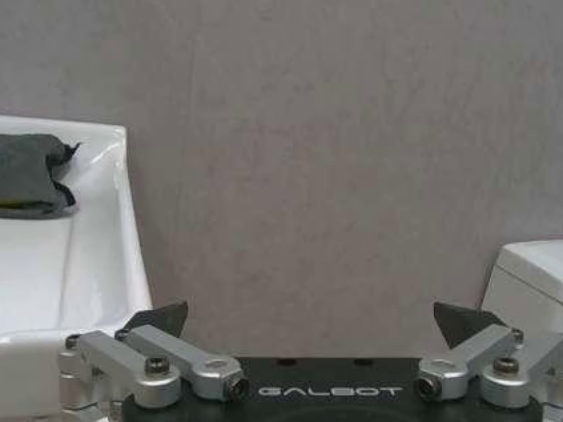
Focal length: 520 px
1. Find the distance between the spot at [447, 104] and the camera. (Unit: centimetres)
80cm
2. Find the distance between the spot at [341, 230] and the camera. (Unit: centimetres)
82cm
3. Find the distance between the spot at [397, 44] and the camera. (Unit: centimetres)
74cm
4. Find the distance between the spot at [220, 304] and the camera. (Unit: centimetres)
80cm
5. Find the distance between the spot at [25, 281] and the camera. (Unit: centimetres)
39cm
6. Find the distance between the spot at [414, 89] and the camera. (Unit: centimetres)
77cm
